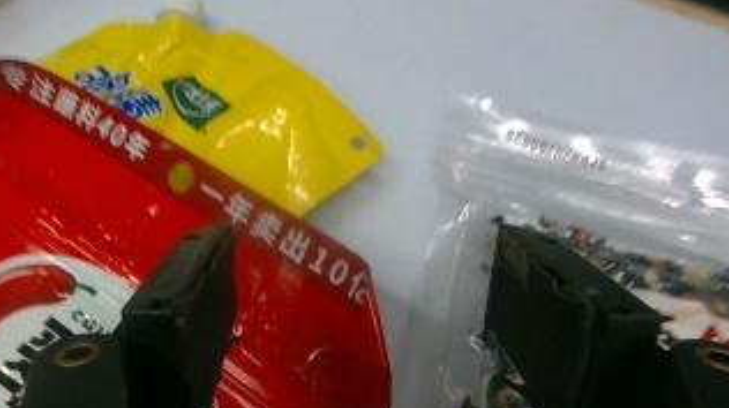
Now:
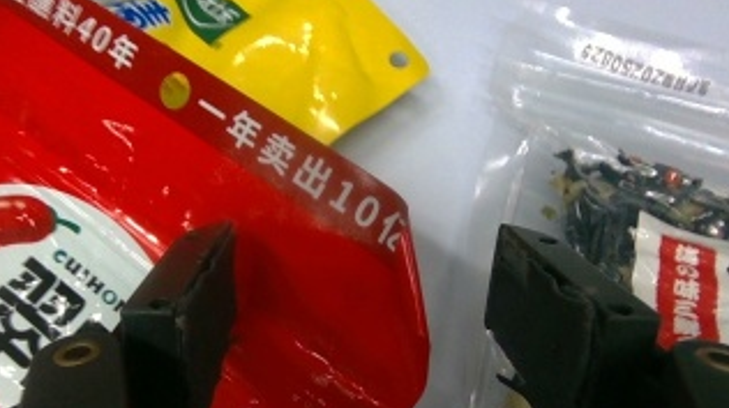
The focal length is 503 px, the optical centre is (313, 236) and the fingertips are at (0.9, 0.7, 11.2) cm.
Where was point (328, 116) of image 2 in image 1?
[302, 191]
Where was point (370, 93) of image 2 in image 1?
[335, 171]
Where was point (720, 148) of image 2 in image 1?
[618, 212]
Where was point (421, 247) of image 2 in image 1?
[382, 299]
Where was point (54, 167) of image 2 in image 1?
[73, 239]
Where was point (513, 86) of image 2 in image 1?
[453, 163]
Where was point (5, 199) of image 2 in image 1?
[29, 268]
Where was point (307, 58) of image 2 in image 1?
[282, 142]
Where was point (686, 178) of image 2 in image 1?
[593, 237]
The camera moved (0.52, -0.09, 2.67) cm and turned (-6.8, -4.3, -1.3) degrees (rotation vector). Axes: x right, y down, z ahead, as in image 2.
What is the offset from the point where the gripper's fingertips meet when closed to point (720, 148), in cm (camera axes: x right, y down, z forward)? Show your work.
Same point in image 1: (618, 212)
Lens distortion: small
Without the rotation = (618, 212) rotated by (6.8, 4.3, 1.3) degrees = (678, 157)
Parallax in x = 678 - 720 = -42 px
Pixels from centre = 678 - 313 = 365 px
Depth = (focal length * move right - pixels from centre * move ahead) / parallax = (503 * 0.52 - 365 * 2.67) / (-42) = (261.56 - 974.55) / (-42) = -712.99 / (-42) = 17.0 cm
Right of the camera = (x - centre x) * depth / focal length = (720 - 313) * 17.0 / 503 = 13.8 cm
Down from the camera = (y - centre y) * depth / focal length = (148 - 236) * 17.0 / 503 = -3.0 cm
Offset = (right, down, depth) - fingertips = (13.8, -3.0, 17.0) - (0.9, 0.7, 11.2) = (12.9, -3.7, 5.8) cm
Between the fingers? no
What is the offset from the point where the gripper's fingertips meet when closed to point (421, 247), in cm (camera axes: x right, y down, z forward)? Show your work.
Same point in image 1: (382, 299)
Lens distortion: small
Without the rotation = (382, 299) rotated by (6.8, 4.3, 1.3) degrees = (419, 241)
Parallax in y = 241 - 247 = -6 px, too small to triangulate
Depth by eye ~ 15.8 cm
Right of the camera = (x - centre x) * depth / focal length = (421 - 313) * 15.8 / 503 = 3.4 cm
Down from the camera = (y - centre y) * depth / focal length = (247 - 236) * 15.8 / 503 = 0.3 cm
Offset = (right, down, depth) - fingertips = (3.4, 0.3, 15.8) - (0.9, 0.7, 11.2) = (2.5, -0.4, 4.6) cm
Between the fingers? no
